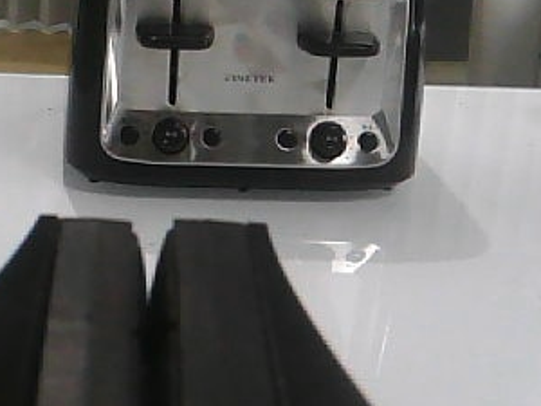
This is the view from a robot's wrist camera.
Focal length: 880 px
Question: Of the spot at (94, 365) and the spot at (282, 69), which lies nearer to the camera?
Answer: the spot at (94, 365)

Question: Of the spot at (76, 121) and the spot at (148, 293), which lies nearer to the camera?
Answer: the spot at (148, 293)

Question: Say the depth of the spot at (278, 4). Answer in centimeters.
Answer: 60.8 centimetres

